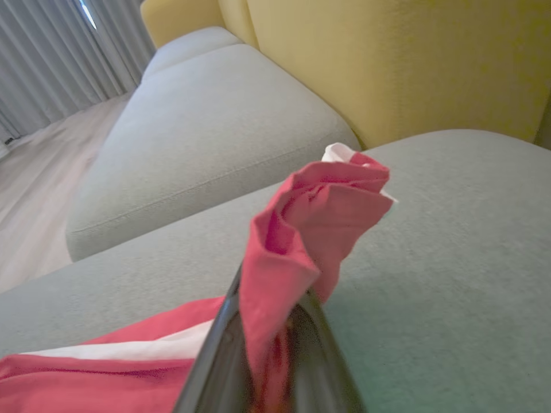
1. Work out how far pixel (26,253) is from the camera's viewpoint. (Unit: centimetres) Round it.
Roughly 112 cm
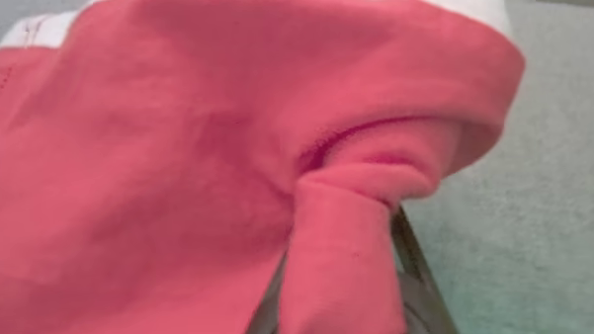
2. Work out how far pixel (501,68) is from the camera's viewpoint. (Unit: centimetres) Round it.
Roughly 9 cm
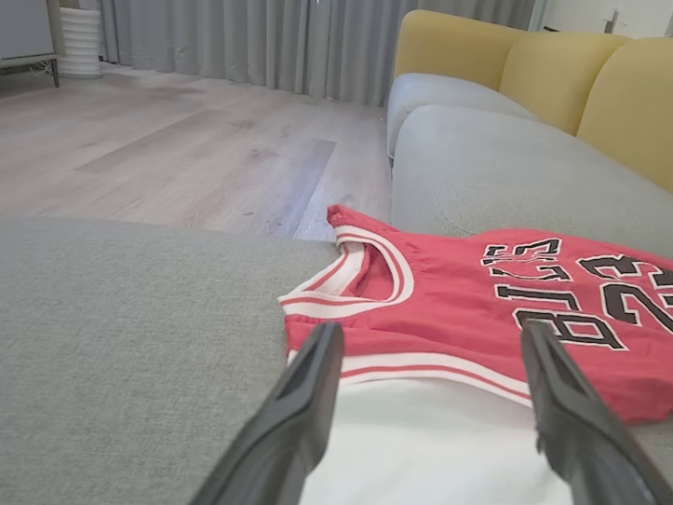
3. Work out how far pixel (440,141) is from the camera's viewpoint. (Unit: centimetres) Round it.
Roughly 100 cm
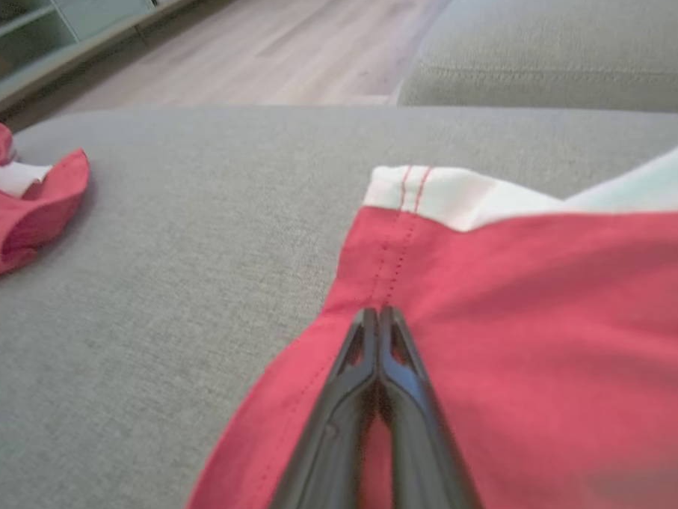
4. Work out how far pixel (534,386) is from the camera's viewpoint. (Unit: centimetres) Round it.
Roughly 9 cm
